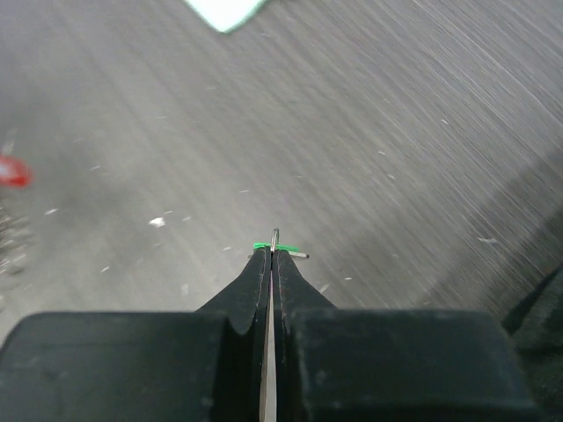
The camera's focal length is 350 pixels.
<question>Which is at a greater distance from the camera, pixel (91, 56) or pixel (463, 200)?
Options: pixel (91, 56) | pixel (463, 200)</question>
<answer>pixel (91, 56)</answer>
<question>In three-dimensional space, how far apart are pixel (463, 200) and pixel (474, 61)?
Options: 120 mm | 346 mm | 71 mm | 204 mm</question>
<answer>120 mm</answer>
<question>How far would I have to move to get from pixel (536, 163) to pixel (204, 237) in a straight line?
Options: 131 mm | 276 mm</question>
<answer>276 mm</answer>
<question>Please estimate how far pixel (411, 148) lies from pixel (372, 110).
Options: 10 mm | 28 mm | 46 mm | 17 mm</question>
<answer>46 mm</answer>
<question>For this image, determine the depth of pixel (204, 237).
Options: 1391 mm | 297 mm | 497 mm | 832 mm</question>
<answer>297 mm</answer>
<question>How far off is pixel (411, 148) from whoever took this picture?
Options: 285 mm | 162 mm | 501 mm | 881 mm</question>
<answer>285 mm</answer>
